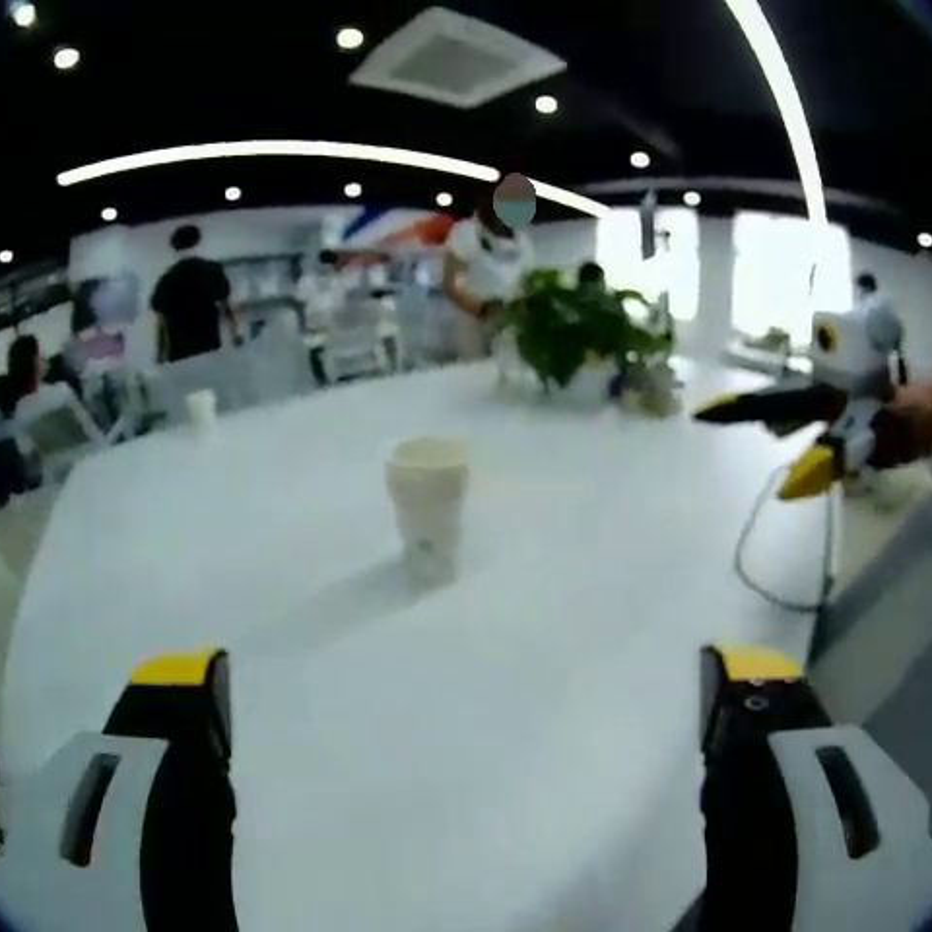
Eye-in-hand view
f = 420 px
Against the green plant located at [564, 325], in depth from the camera, the cup is closer.
The vertical direction in the picture that takes the cup to the green plant is up.
